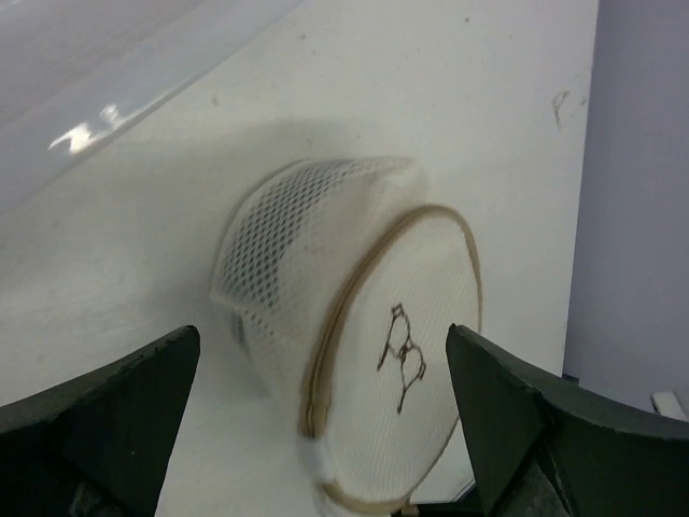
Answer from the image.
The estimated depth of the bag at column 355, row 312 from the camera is 0.175 m.
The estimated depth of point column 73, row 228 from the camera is 0.195 m.
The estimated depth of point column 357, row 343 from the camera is 0.186 m.
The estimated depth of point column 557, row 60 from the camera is 0.475 m.
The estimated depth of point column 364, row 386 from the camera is 0.197 m.
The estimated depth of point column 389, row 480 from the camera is 0.212 m.
